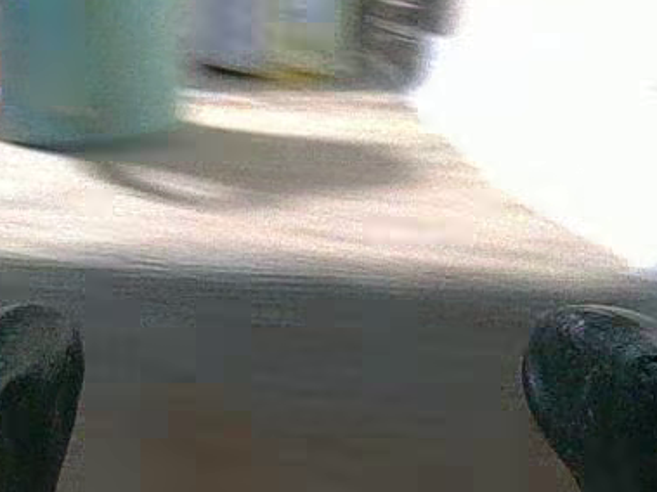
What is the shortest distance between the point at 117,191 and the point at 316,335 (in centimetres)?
7.7

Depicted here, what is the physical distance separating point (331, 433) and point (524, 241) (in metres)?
0.065

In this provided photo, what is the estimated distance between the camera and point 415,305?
0.154 metres

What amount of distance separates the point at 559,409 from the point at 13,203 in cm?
14.3

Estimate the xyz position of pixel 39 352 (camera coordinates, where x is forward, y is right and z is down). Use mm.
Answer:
(80, -34, 13)

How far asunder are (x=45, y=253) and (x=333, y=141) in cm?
15.1

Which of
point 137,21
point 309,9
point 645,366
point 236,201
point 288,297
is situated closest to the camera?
point 645,366

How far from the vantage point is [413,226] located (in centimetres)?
18.1

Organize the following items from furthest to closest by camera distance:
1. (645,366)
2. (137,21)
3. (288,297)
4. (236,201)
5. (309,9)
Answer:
(309,9)
(137,21)
(236,201)
(288,297)
(645,366)

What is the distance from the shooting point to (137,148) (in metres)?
0.246

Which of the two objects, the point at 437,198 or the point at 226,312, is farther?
the point at 437,198

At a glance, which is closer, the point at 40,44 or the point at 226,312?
the point at 226,312

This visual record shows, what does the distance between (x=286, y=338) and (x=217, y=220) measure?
1.47 inches

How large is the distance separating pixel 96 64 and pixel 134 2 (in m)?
0.025

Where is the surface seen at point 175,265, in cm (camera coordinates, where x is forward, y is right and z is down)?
(15.0, -3.3, 0.4)

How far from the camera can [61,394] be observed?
86 millimetres

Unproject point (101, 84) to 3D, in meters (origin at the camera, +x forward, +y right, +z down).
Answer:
(0.236, -0.077, -0.055)

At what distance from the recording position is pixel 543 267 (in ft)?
0.515

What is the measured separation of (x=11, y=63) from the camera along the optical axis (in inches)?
9.15

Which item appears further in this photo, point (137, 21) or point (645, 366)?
point (137, 21)

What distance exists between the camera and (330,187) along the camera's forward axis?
21.3 centimetres

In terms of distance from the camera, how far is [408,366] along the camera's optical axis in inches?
6.26

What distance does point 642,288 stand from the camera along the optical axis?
0.510ft
